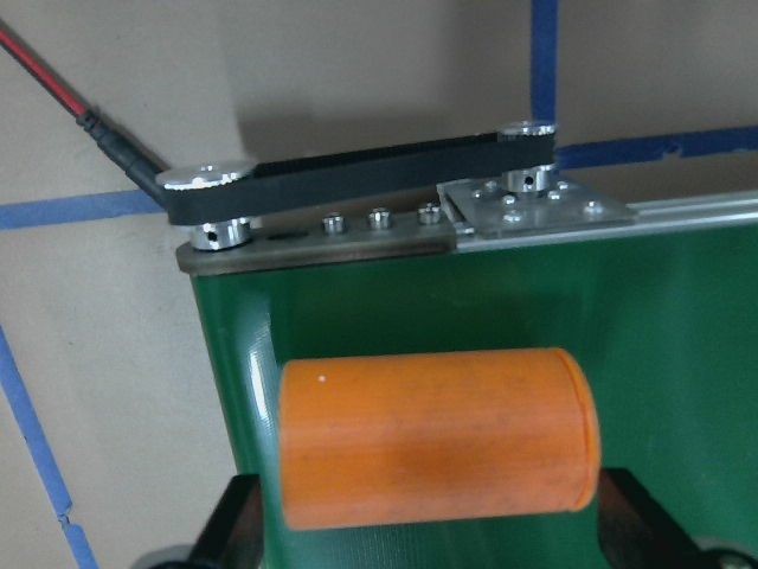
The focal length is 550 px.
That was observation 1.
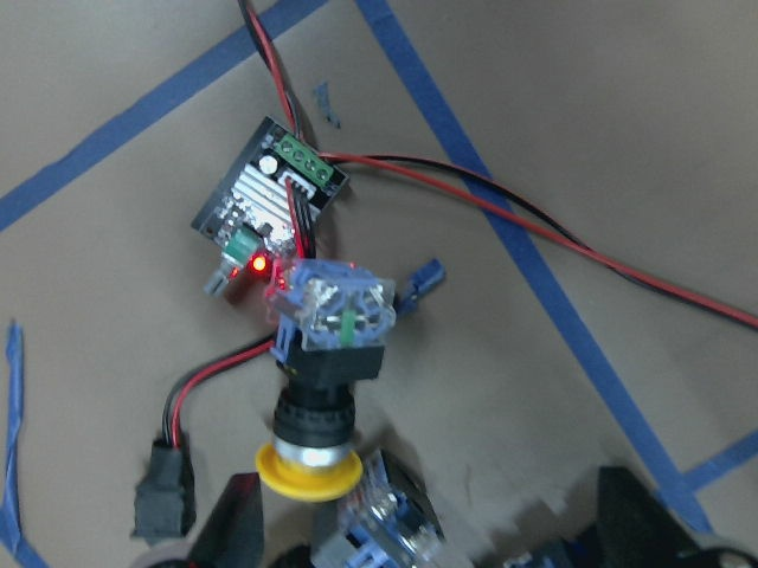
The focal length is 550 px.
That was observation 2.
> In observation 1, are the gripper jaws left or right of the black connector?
right
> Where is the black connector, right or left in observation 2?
left
